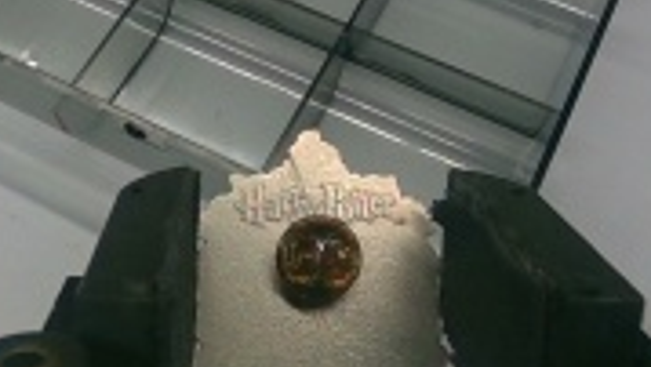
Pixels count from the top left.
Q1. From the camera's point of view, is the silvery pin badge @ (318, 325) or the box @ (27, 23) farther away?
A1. Probably the box.

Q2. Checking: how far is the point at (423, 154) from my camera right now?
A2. It's about 0.230 metres away.

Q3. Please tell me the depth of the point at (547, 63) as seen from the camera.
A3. Maybe 0.249 metres.

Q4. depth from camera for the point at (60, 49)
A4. Around 0.243 metres.

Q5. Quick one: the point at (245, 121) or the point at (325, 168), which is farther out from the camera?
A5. Farther: the point at (245, 121)

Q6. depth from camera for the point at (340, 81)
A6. Roughly 0.237 metres from the viewpoint.

